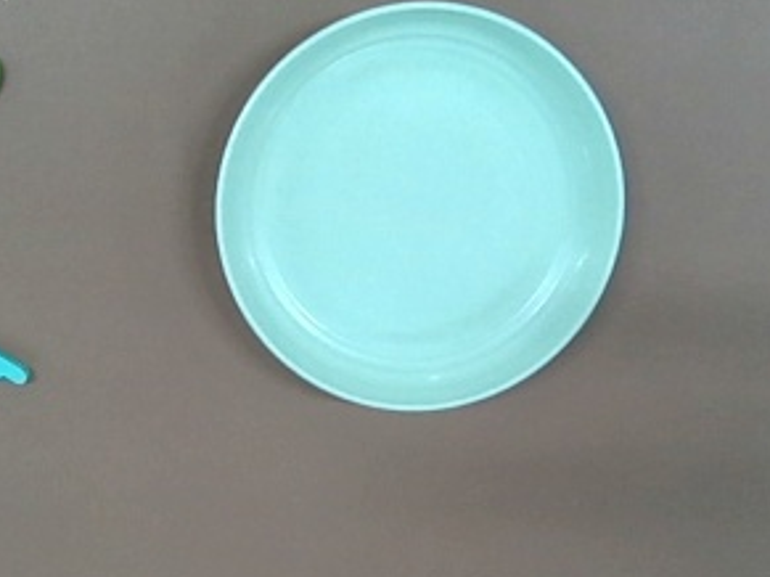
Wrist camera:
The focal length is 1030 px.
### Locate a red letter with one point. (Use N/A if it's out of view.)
N/A

